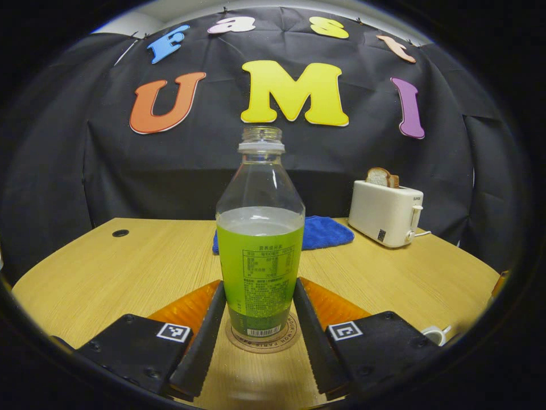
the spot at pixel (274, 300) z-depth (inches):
4.1
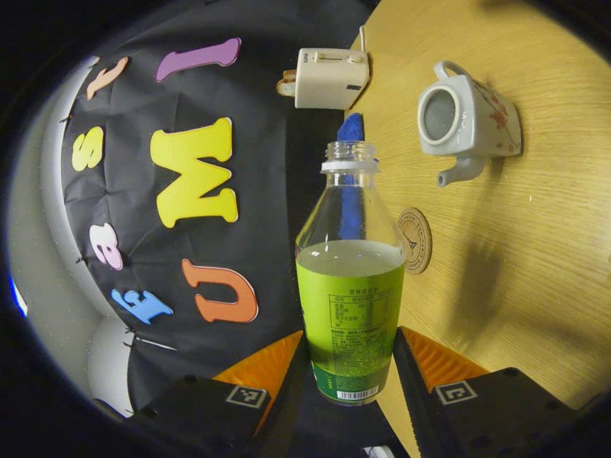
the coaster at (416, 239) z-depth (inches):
10.1
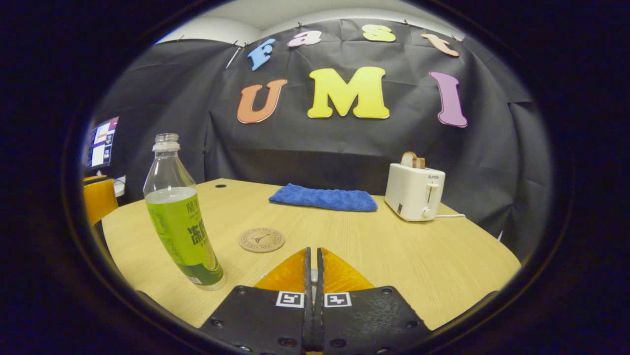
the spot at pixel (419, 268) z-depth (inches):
7.2
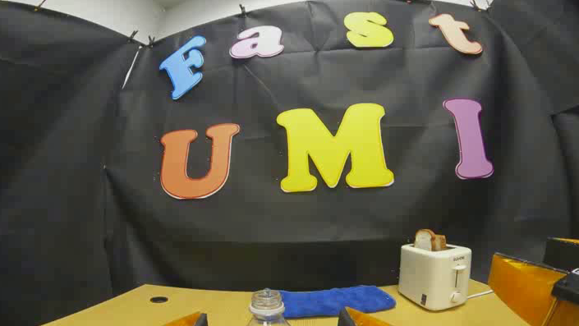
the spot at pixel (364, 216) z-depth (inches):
26.2
